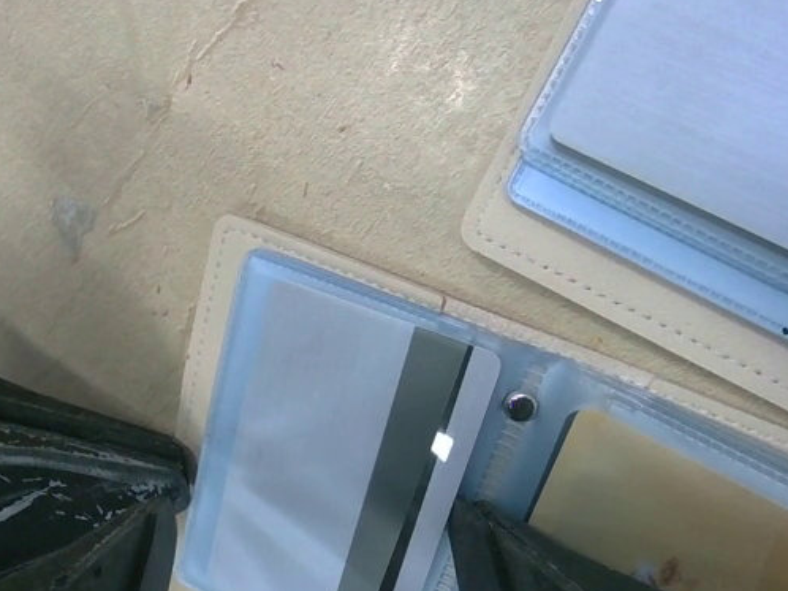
1. Sweeping your eyes across from the right edge, would the gold card at pixel (719,531) be seen after or before the midpoint?
before
2. If the gripper sweeps from the far left of the camera view to the far right, does it pass the gold card at pixel (719,531) after or before passing its current position?
after
3. Suppose a fan blew on the tan card holder at pixel (214,293) from the side that faces the centre of the picture. Which way would it get pushed, right or left?
left
